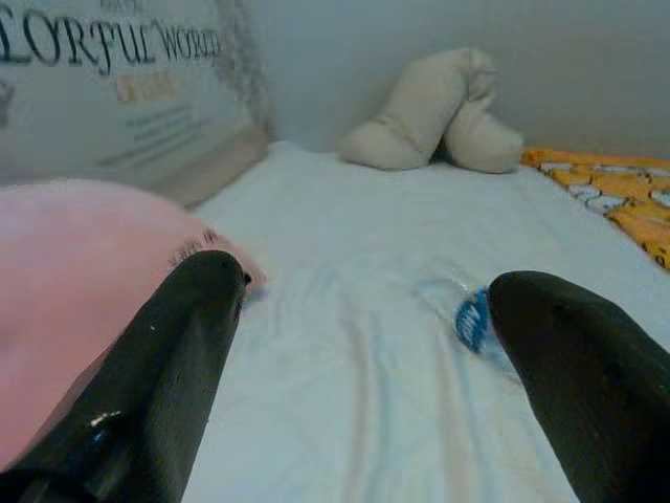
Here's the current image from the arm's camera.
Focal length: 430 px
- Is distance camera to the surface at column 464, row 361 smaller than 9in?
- No
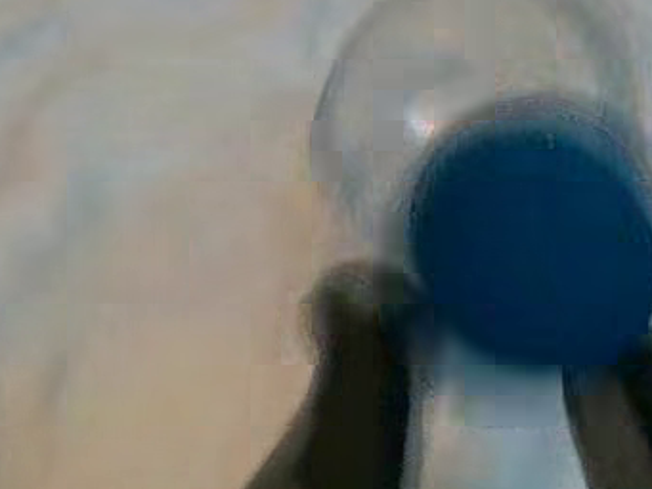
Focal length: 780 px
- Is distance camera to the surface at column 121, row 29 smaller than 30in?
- Yes
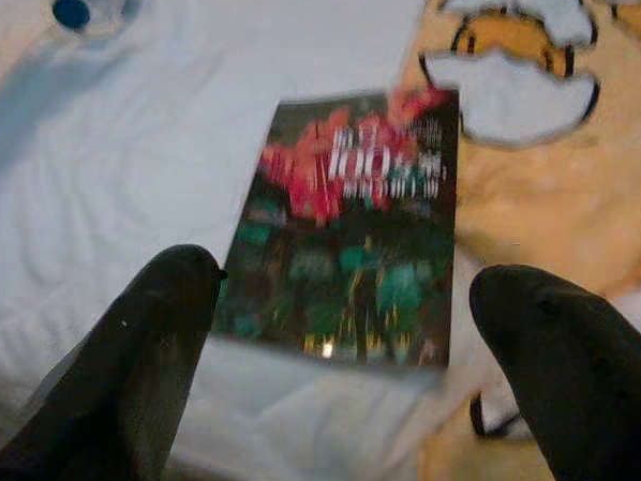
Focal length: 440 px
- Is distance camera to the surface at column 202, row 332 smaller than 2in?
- No
